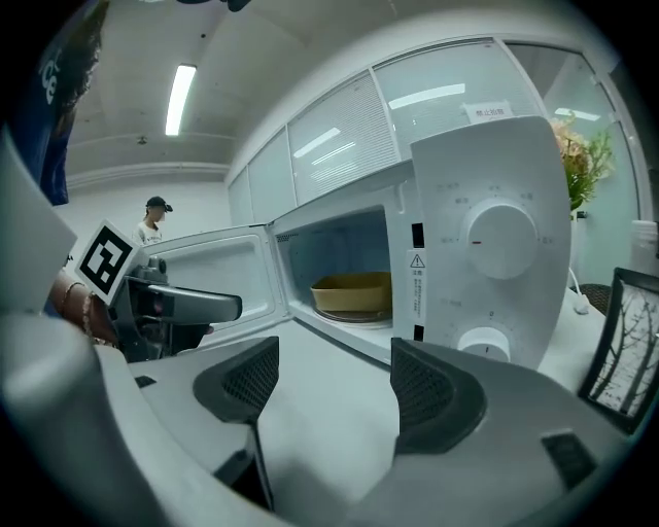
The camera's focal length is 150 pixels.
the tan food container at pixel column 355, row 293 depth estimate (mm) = 274
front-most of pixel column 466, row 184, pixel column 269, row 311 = pixel column 466, row 184
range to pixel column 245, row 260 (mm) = 336
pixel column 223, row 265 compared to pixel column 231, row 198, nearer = pixel column 223, row 265
